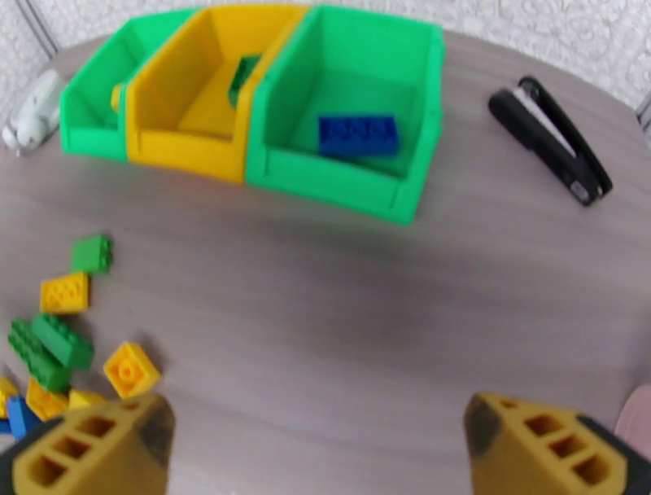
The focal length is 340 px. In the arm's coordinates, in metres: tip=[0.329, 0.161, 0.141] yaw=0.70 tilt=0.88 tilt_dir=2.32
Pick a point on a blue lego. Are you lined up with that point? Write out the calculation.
Blue lego: pixel (344, 136)
Spot straight below the gripper: (341, 402)
Offset right in the picture ≈ 0.008 m
Offset up in the picture ≈ 0.193 m
Picture right, in the arm's axes = (cos(yaw), sin(yaw)) = (cos(0.70), sin(0.70)) = (0.765, 0.644)
Picture up, in the arm's axes = (-sin(yaw), cos(yaw)) = (-0.644, 0.765)
Move = offset right × picture right + offset up × picture up = 0.008 × (0.765, 0.644) + 0.193 × (-0.644, 0.765) = (-0.118, 0.153) m
Target = tip + move = (0.329, 0.161) + (-0.118, 0.153) = (0.211, 0.314) m
Length of the move = √((-0.118)² + 0.153²) = 0.193 m
Lined up (within 0.02 m)? 0.193 ≥ 0.02, so no
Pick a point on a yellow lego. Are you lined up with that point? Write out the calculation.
Yellow lego: pixel (129, 370)
Spot straight below the gripper: (341, 402)
Offset right in the picture ≈ -0.154 m
Offset up in the picture ≈ 0.012 m
Picture right, in the arm's axes = (cos(yaw), sin(yaw)) = (cos(0.70), sin(0.70)) = (0.765, 0.644)
Picture up, in the arm's axes = (-sin(yaw), cos(yaw)) = (-0.644, 0.765)
Move = offset right × picture right + offset up × picture up = -0.154 × (0.765, 0.644) + 0.012 × (-0.644, 0.765) = (-0.126, -0.090) m
Target = tip + move = (0.329, 0.161) + (-0.126, -0.090) = (0.203, 0.071) m
Length of the move = √((-0.126)² + (-0.090)²) = 0.155 m
Lined up (within 0.02 m)? 0.155 ≥ 0.02, so no
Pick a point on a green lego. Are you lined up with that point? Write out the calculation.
Green lego: pixel (73, 351)
Spot straight below the gripper: (341, 402)
Offset right in the picture ≈ -0.207 m
Offset up in the picture ≈ 0.018 m
Picture right, in the arm's axes = (cos(yaw), sin(yaw)) = (cos(0.70), sin(0.70)) = (0.765, 0.644)
Picture up, in the arm's axes = (-sin(yaw), cos(yaw)) = (-0.644, 0.765)
Move = offset right × picture right + offset up × picture up = -0.207 × (0.765, 0.644) + 0.018 × (-0.644, 0.765) = (-0.170, -0.120) m
Target = tip + move = (0.329, 0.161) + (-0.170, -0.120) = (0.159, 0.041) m
Length of the move = √((-0.170)² + (-0.120)²) = 0.208 m
Lined up (within 0.02 m)? 0.208 ≥ 0.02, so no
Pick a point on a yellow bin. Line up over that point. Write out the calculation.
Yellow bin: pixel (184, 124)
Spot straight below the gripper: (341, 402)
Offset right in the picture ≈ -0.145 m
Offset up in the picture ≈ 0.240 m
Picture right, in the arm's axes = (cos(yaw), sin(yaw)) = (cos(0.70), sin(0.70)) = (0.765, 0.644)
Picture up, in the arm's axes = (-sin(yaw), cos(yaw)) = (-0.644, 0.765)
Move = offset right × picture right + offset up × picture up = -0.145 × (0.765, 0.644) + 0.240 × (-0.644, 0.765) = (-0.265, 0.090) m
Target = tip + move = (0.329, 0.161) + (-0.265, 0.090) = (0.064, 0.251) m
Length of the move = √((-0.265)² + 0.090²) = 0.280 m
Lined up before the move (within 0.02 m)? 0.280 ≥ 0.02, so no
